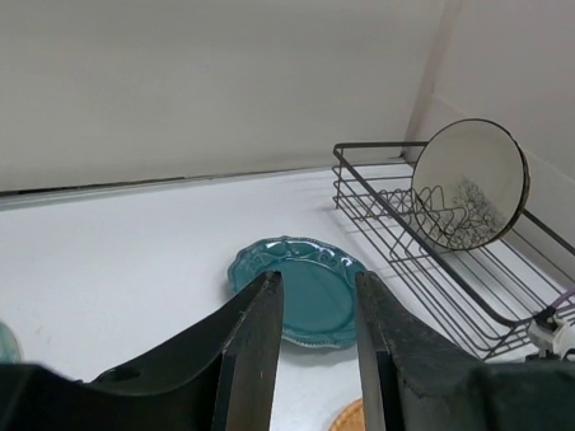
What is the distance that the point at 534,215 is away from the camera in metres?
0.88

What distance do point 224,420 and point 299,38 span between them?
0.80 metres

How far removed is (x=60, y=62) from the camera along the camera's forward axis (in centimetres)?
64.9

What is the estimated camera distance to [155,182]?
812mm

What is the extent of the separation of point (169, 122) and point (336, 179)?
0.32m

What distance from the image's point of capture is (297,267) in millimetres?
689

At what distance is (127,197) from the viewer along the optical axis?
75.1 cm

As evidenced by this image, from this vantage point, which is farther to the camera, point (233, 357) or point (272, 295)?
point (272, 295)

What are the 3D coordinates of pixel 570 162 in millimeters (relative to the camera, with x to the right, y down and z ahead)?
(483, -92, 806)

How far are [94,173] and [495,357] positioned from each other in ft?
2.05

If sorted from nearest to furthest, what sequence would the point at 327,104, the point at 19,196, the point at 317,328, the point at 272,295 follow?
the point at 272,295
the point at 317,328
the point at 19,196
the point at 327,104

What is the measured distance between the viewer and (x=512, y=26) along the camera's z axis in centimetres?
85.1

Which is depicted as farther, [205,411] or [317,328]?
[317,328]

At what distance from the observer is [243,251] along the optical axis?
26.50 inches

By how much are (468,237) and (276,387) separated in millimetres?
402

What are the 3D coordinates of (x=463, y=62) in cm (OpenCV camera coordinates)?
(34.7, -30.1, 95.4)

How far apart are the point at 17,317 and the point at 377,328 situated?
0.54m

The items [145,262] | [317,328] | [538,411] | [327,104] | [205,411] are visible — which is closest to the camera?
[538,411]

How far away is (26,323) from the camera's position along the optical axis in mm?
535

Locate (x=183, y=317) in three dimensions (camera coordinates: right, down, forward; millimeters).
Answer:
(-117, 116, 578)

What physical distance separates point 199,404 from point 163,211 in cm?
69.8

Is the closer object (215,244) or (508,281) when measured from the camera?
(215,244)

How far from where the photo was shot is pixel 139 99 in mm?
731
